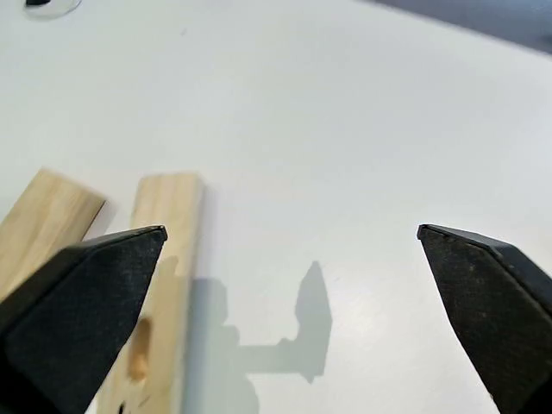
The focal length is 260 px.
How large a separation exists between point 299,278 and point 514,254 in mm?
119

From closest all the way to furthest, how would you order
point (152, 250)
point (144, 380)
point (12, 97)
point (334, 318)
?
point (152, 250) → point (144, 380) → point (334, 318) → point (12, 97)

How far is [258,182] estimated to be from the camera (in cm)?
19.1

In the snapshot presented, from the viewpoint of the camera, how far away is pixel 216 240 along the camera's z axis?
0.175 m

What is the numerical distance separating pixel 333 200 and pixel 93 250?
0.494 feet

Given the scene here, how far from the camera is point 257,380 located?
149mm

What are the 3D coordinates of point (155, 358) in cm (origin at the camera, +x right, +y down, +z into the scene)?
(-6.6, 7.0, 13.2)

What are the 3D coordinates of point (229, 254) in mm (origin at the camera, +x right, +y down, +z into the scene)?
(-38, 24, 173)

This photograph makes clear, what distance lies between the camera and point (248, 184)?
190mm

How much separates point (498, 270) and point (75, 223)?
20.3 cm

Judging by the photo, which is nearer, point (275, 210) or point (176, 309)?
point (176, 309)

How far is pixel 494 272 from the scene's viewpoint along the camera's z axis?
6.3 cm

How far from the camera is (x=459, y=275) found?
77mm

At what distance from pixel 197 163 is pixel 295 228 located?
8.8 centimetres

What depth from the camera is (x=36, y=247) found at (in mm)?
150

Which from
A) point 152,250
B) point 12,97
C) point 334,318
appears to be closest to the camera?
point 152,250

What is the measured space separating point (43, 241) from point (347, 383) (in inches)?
7.55

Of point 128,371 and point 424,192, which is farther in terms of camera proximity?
point 424,192

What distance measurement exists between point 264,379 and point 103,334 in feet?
0.352

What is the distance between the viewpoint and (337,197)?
19.1 centimetres

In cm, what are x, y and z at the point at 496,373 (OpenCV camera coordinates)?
(5.0, 3.7, 6.2)

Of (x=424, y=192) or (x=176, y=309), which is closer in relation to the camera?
(x=176, y=309)

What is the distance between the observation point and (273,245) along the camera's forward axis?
0.577 feet
